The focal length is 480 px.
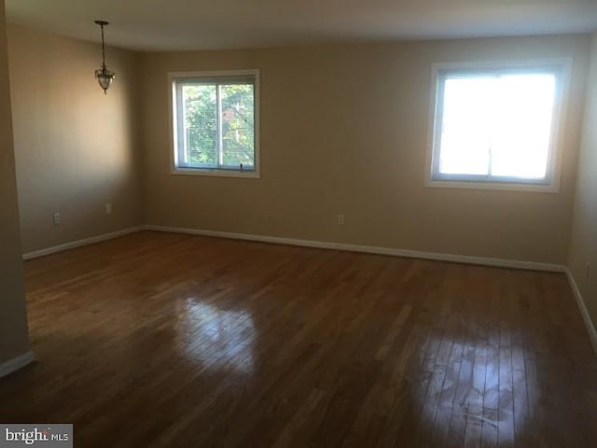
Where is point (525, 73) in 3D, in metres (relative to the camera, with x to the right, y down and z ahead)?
(2.33, -1.55, 4.88)

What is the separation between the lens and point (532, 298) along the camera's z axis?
13.7 feet

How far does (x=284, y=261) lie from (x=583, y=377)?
3144mm

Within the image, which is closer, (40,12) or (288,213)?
(40,12)

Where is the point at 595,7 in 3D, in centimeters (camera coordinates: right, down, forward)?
(222, -162, 355)

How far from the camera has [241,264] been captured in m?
5.15

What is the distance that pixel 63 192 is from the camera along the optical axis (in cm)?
558

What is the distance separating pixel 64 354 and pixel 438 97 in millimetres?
4352

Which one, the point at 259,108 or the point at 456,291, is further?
the point at 259,108

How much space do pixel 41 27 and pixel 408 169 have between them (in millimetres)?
4168

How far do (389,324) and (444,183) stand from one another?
233 cm

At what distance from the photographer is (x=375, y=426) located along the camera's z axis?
2.29 metres

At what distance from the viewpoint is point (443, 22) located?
13.9 ft

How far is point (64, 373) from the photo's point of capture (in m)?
2.74

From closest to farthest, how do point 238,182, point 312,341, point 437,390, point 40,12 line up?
point 437,390
point 312,341
point 40,12
point 238,182

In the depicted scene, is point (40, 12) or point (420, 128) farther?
point (420, 128)

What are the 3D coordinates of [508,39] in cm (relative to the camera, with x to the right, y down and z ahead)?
(214, -187, 483)

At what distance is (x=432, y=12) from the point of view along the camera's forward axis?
388 cm

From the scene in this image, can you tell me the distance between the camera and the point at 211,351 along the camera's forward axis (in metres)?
3.06

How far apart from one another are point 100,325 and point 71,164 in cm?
290

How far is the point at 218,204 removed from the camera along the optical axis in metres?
6.47

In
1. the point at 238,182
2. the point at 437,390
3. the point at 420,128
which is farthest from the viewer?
the point at 238,182

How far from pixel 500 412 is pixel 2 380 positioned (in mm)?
2689
